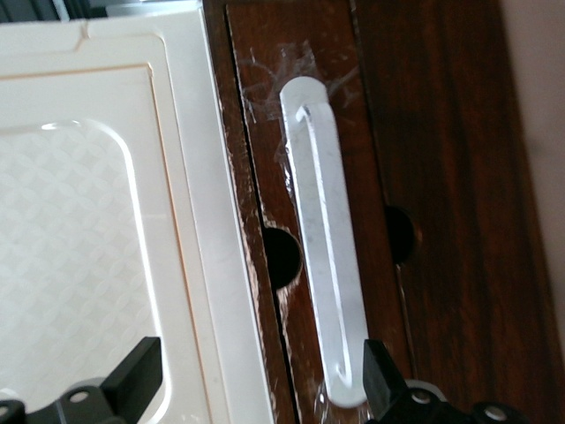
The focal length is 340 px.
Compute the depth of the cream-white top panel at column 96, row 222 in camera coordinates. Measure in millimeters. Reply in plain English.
219 mm or so.
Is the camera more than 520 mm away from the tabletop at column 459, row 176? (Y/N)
N.
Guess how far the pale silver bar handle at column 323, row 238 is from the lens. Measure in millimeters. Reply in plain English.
It's about 210 mm away.
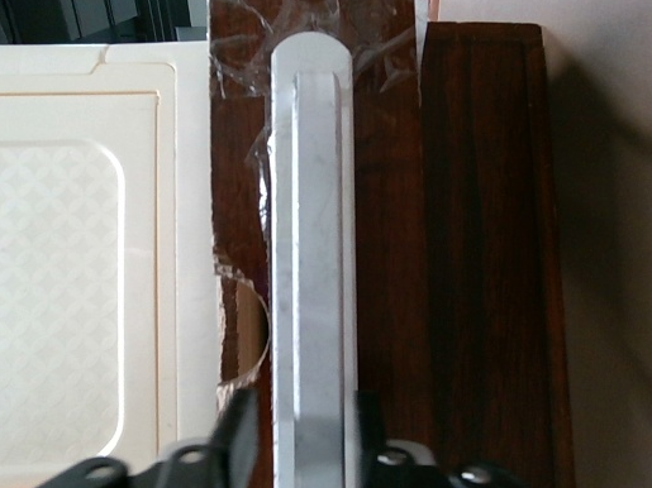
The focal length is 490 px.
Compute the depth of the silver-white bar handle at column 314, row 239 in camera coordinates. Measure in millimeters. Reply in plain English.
142 mm or so.
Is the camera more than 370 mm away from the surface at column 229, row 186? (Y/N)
N.
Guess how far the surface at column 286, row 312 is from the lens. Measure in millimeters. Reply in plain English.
It's about 147 mm away.
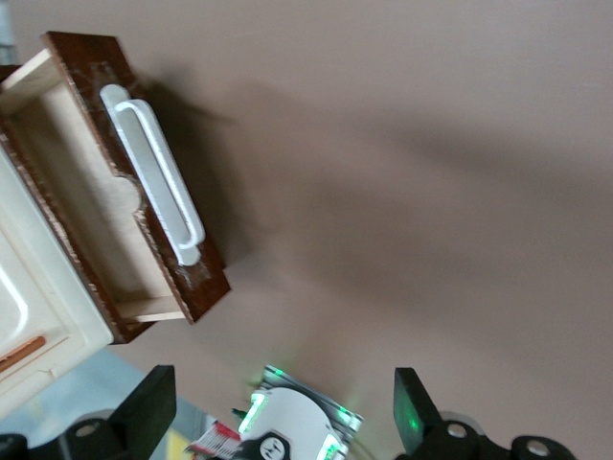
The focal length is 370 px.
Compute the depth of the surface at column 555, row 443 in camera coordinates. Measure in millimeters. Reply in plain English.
95 mm or so.
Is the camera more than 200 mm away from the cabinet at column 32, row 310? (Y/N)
Y.
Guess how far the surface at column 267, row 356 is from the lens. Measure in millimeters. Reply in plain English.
It's about 709 mm away.
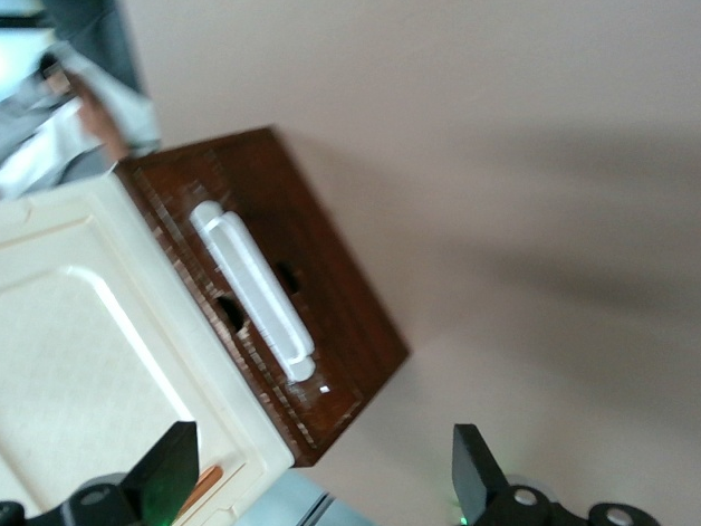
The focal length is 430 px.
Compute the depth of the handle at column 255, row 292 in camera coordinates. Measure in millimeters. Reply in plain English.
442 mm or so.
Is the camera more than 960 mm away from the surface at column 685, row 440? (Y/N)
N.
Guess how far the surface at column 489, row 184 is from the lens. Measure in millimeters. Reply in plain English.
It's about 424 mm away.
